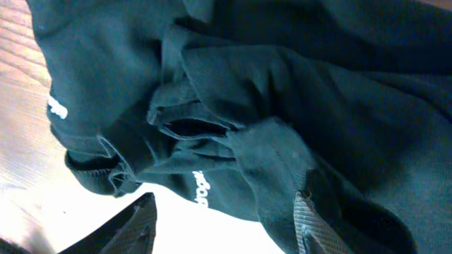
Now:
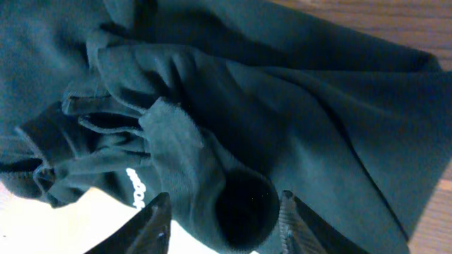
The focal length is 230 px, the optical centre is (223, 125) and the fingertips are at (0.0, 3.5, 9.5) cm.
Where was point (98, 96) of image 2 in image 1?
[182, 104]
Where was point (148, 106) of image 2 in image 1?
[247, 122]
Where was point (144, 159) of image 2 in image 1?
[219, 164]
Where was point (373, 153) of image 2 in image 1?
out of view
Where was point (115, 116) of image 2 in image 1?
[194, 122]
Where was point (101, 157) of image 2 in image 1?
[172, 160]
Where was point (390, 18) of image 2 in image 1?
out of view
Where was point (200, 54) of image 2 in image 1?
[298, 57]
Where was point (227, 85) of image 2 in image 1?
[330, 90]
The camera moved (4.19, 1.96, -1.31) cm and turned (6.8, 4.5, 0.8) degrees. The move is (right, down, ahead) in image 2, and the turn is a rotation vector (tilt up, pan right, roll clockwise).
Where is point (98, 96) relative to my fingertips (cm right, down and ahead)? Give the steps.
Same point in image 1: (182, 104)
Lens distortion: small
Without the rotation = (182, 104) rotated by (-6.8, -4.5, -0.8) degrees = (163, 132)
Disparity in x = 163 - 98 = 65 px
Pixels from centre = 163 - 223 = -60 px
Depth = (focal length * move right - pixels from centre * move ahead) / disparity = (230 * 4.19 - (-60) * (-1.31)) / 65 = (963.7 - 78.6) / 65 = 885.1 / 65 = 13.6 cm
Right of the camera = (x - centre x) * depth / focal length = (98 - 223) * 13.6 / 230 = -7.4 cm
Down from the camera = (y - centre y) * depth / focal length = (96 - 125) * 13.6 / 230 = -1.7 cm
Offset = (right, down, depth) - fingertips = (-7.4, -1.7, 13.6) - (0.0, 3.5, 9.5) = (-7.4, -5.2, 4.1) cm
Would the fingertips close on that exact spot? no
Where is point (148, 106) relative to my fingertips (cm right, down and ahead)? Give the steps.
Same point in image 1: (247, 122)
Lens distortion: small
Without the rotation = (247, 122) rotated by (-6.8, -4.5, -0.8) degrees = (229, 149)
Disparity in x = 229 - 148 = 81 px
Pixels from centre = 229 - 223 = 6 px
Depth = (focal length * move right - pixels from centre * move ahead) / disparity = (230 * 4.19 - 6 * (-1.31)) / 81 = (963.7 - (-7.86)) / 81 = 971.56 / 81 = 12.0 cm
Right of the camera = (x - centre x) * depth / focal length = (148 - 223) * 12.0 / 230 = -3.9 cm
Down from the camera = (y - centre y) * depth / focal length = (106 - 125) * 12.0 / 230 = -1.0 cm
Offset = (right, down, depth) - fingertips = (-3.9, -1.0, 12.0) - (0.0, 3.5, 9.5) = (-3.9, -4.5, 2.5) cm
Would the fingertips close on that exact spot? no
